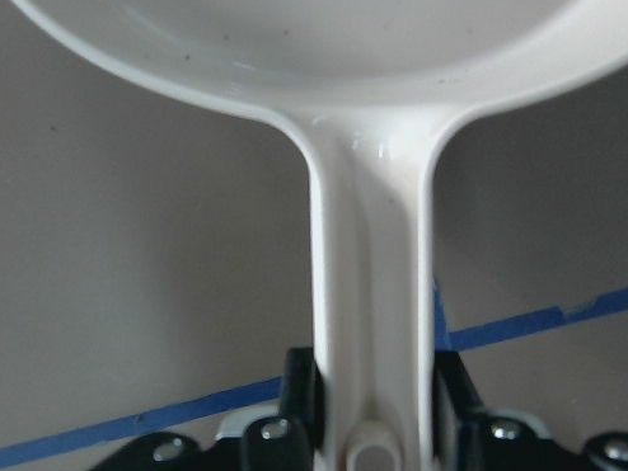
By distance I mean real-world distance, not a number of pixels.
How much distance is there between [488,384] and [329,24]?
162mm

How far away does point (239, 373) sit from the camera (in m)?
0.255

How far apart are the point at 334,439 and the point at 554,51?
0.133 metres

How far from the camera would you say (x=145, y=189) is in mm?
245

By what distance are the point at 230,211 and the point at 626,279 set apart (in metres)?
0.170

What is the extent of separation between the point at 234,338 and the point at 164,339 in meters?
0.030

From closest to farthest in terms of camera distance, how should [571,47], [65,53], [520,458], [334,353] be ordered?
[520,458] < [334,353] < [571,47] < [65,53]

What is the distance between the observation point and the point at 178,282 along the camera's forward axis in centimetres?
25.0

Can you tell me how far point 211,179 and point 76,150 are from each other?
0.055 meters

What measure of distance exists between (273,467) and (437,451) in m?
0.060

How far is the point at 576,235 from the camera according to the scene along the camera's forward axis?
24.6 centimetres

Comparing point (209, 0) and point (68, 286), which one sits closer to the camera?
point (209, 0)

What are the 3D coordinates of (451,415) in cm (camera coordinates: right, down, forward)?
(2.9, 3.8, 12.3)

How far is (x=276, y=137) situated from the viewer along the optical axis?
242 millimetres

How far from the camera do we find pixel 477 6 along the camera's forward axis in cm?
19.5

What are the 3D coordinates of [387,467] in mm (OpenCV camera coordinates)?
(19, 60, 150)

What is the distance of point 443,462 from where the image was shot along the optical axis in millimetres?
134

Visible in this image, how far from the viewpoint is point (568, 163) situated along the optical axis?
0.795ft

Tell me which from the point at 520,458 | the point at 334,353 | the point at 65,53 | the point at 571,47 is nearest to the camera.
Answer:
the point at 520,458

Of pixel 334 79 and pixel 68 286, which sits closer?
pixel 334 79

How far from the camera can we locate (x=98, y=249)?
24.8 centimetres

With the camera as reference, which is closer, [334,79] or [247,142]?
[334,79]

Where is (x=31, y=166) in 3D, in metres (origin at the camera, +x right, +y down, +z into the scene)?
(-0.115, -0.028, 0.242)
